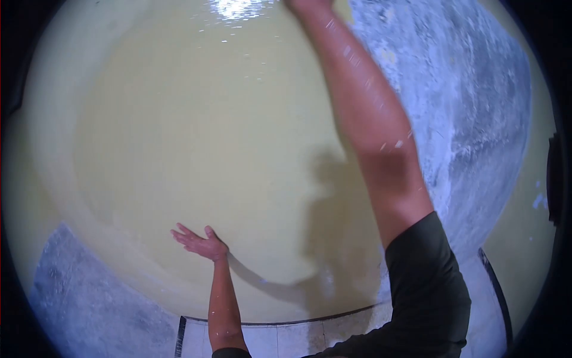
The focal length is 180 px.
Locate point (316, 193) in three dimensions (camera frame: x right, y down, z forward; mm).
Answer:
(73, 30, 393)

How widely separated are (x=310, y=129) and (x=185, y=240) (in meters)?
0.460

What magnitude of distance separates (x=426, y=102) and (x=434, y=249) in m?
0.297

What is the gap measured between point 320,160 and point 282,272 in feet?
1.471

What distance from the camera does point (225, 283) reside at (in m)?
0.410

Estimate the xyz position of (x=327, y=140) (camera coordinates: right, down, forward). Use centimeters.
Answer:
(8.0, -7.0, 31.5)

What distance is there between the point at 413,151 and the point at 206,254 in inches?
21.35

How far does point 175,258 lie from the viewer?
1.829 ft

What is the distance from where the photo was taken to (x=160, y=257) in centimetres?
56.3

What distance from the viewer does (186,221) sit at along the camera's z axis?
17.19 inches

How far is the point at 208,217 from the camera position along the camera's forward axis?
0.425 metres

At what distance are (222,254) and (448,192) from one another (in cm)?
71.4

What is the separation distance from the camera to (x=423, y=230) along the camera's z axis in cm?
14.0

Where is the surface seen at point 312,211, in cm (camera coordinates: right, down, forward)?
(7.1, 7.6, 42.6)

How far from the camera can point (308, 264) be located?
0.562 m

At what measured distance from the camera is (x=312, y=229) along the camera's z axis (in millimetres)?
458

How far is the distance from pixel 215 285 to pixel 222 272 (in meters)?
0.046

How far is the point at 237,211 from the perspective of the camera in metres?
0.415
